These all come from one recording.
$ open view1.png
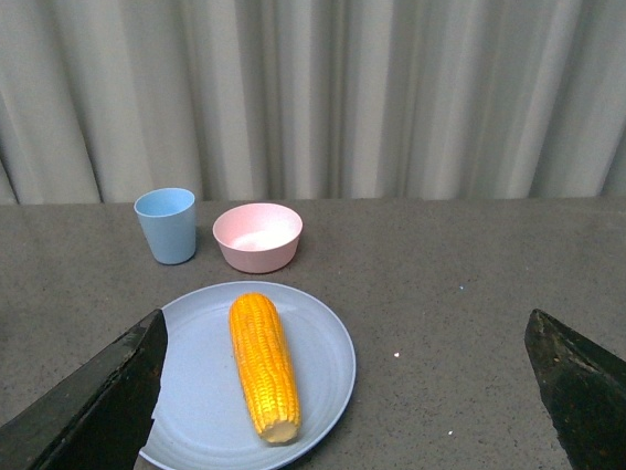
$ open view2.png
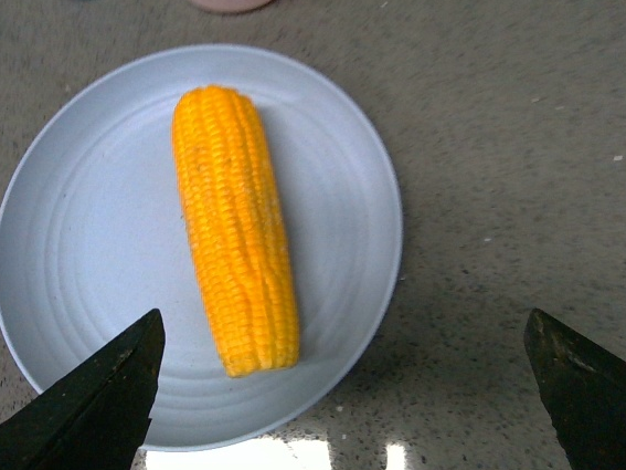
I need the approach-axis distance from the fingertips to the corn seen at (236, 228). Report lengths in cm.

About 10.2 cm

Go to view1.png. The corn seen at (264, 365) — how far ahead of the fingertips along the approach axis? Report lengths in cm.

About 19.0 cm

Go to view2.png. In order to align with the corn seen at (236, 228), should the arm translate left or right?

Left

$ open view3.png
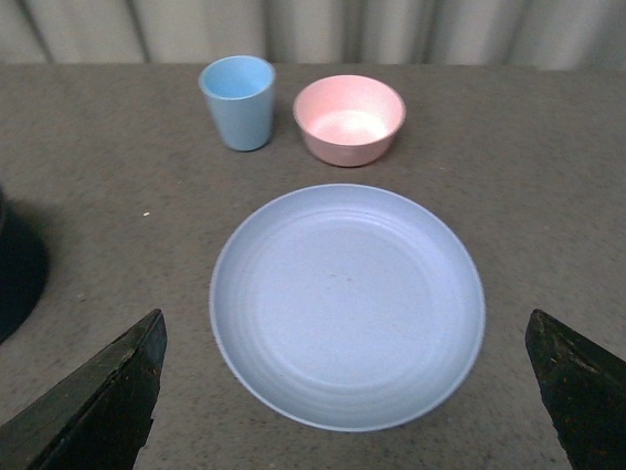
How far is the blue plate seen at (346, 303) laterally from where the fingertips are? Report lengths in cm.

Right: 3.1 cm

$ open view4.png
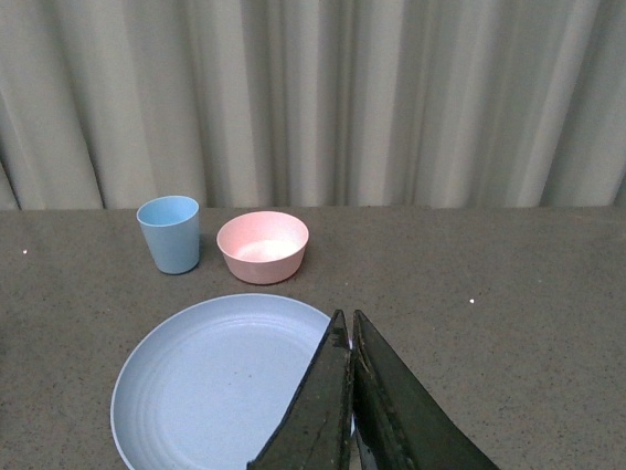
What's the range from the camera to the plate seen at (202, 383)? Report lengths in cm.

About 41.4 cm

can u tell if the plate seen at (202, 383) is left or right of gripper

Left

